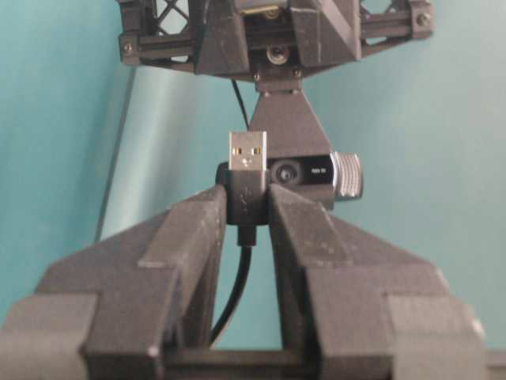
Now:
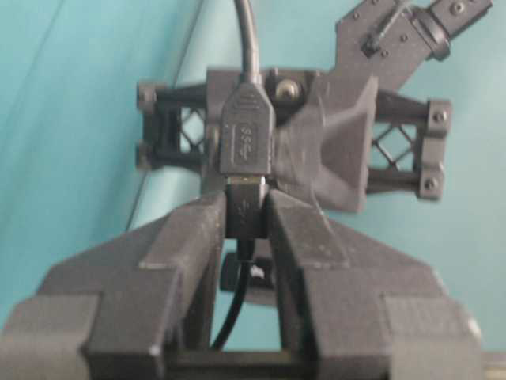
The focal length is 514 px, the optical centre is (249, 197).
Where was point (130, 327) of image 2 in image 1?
on the gripper
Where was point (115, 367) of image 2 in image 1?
on the gripper
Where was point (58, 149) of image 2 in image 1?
[21, 47]
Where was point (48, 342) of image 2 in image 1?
on the gripper
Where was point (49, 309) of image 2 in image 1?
on the gripper
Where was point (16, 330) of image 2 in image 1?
on the gripper
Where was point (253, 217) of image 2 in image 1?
moved
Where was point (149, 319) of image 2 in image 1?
on the gripper
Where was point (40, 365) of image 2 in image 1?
on the gripper
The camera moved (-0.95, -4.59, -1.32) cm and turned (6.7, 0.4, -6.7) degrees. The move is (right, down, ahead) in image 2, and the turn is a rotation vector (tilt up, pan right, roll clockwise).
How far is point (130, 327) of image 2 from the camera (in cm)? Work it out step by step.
Same point in image 1: it moves with the camera, so can't triangulate
Depth by eye ≈ 6.9 cm
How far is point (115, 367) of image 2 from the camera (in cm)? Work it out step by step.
Same point in image 1: it moves with the camera, so can't triangulate
Depth by eye ≈ 6.5 cm
